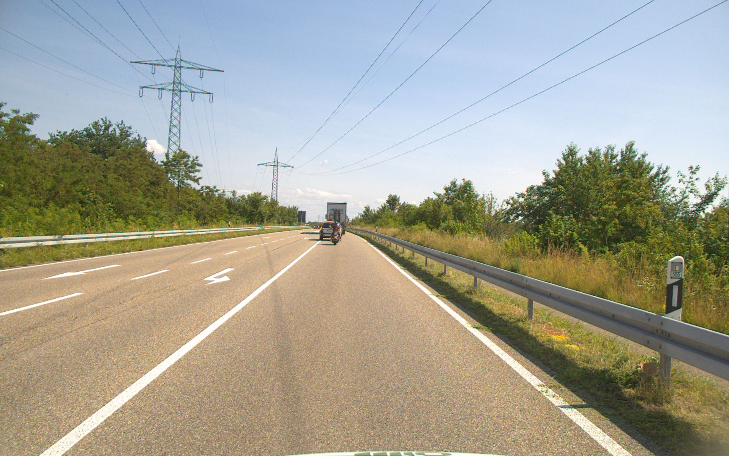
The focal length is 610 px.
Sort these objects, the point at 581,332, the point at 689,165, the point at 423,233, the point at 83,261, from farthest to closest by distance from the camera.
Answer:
the point at 423,233
the point at 689,165
the point at 83,261
the point at 581,332

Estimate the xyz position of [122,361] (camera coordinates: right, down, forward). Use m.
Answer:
(-2.67, 1.41, 6.61)

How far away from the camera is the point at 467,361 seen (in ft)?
22.5

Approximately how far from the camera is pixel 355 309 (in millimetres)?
10916

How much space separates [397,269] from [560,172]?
25.0 meters

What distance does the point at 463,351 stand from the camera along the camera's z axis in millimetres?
7391

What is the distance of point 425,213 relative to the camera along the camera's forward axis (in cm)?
6830

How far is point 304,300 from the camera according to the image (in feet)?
39.4

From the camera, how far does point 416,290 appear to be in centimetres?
1401

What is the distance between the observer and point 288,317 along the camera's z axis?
9826mm

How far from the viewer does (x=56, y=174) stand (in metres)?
41.9

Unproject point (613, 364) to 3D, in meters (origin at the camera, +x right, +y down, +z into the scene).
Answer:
(2.55, 1.40, 6.43)

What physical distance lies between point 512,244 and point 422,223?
3116 cm

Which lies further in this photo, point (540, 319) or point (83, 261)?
point (83, 261)

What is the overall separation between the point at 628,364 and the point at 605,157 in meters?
41.3

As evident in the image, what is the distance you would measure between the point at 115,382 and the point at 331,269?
46.7ft

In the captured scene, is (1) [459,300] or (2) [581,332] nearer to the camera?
(2) [581,332]

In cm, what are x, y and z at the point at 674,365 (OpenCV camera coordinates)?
(266, 118, 538)

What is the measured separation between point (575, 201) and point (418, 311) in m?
33.4

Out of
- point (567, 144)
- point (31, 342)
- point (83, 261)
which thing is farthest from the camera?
point (567, 144)

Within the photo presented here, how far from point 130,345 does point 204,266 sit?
42.6 feet

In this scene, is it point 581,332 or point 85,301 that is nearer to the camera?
point 581,332

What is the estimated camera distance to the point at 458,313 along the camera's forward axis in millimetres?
10529
